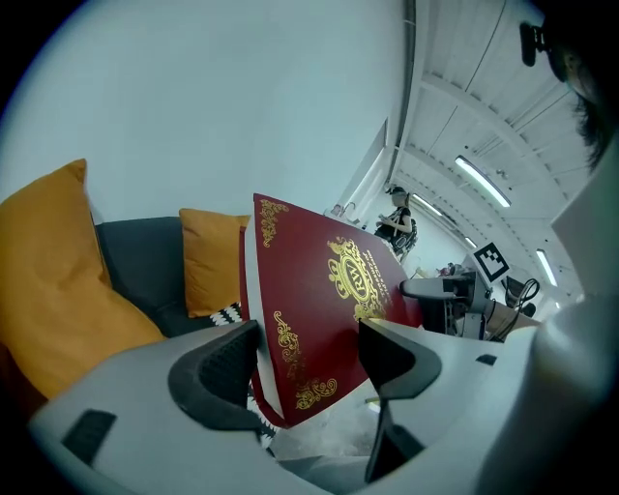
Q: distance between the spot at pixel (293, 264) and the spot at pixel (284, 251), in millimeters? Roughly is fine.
11 mm.
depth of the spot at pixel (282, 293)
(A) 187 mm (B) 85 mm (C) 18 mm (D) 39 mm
(B) 85 mm
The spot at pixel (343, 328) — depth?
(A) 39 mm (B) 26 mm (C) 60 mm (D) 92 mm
(D) 92 mm
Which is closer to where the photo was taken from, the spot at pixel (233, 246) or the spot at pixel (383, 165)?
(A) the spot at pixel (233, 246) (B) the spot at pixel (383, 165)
(A) the spot at pixel (233, 246)
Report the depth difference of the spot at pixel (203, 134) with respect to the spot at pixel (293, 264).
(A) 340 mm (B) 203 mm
(B) 203 mm
